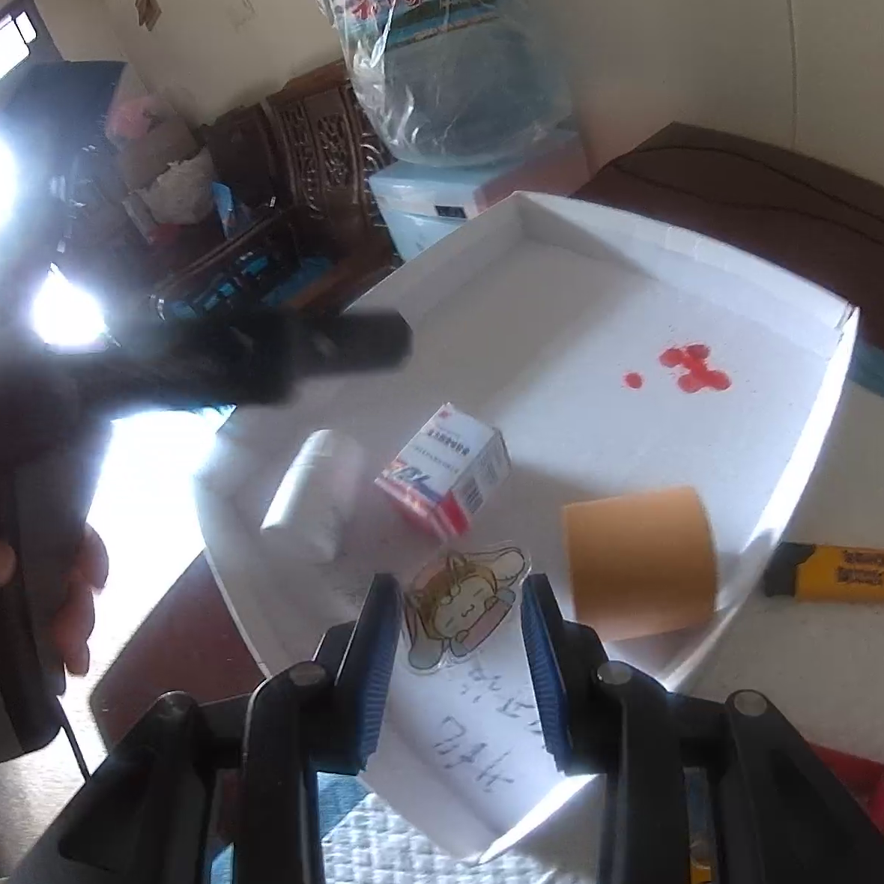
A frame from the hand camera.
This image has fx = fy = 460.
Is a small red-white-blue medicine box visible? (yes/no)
Yes.
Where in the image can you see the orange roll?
(640, 562)
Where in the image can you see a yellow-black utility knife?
(839, 573)
